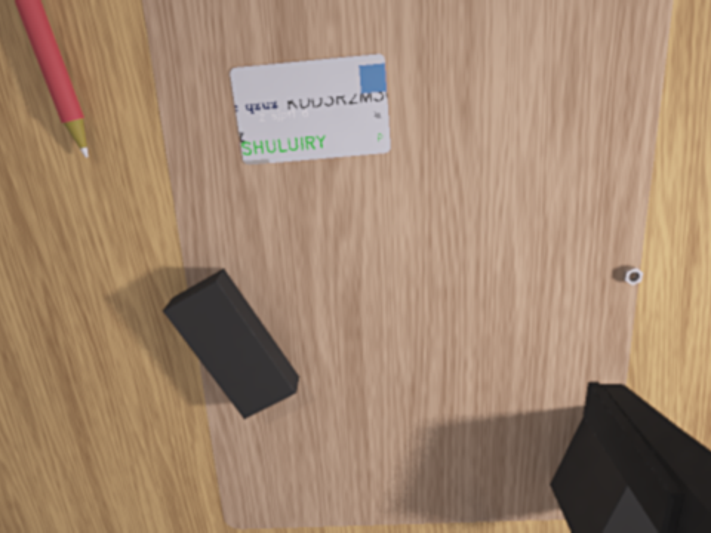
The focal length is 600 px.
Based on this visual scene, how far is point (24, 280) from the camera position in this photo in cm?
37.5

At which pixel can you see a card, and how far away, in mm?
(311, 108), 337 mm

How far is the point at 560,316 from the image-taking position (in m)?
0.381

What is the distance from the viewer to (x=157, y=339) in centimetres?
38.9

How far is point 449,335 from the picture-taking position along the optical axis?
1.266ft

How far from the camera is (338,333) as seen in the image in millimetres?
386

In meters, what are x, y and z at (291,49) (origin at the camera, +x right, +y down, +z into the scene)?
(-0.035, -0.119, 0.327)

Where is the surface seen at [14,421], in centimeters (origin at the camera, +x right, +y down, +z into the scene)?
(-23.8, 10.8, 41.1)

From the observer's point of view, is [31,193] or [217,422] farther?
[217,422]

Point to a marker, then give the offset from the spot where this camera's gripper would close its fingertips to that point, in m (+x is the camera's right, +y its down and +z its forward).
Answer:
(52, 68), offset (-0.151, -0.132, 0.210)

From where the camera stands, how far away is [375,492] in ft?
1.409

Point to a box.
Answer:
(233,344)

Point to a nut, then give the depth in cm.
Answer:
(636,279), 36.9 cm

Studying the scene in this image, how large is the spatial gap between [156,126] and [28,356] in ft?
0.595

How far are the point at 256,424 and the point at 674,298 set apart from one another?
0.285m

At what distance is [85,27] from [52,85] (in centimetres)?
3.6

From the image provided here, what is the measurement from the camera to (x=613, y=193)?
353 millimetres

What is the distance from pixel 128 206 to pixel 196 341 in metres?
0.091

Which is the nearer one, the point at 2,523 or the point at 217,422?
the point at 217,422

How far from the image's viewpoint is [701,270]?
37.0cm

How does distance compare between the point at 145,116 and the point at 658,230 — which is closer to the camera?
the point at 145,116
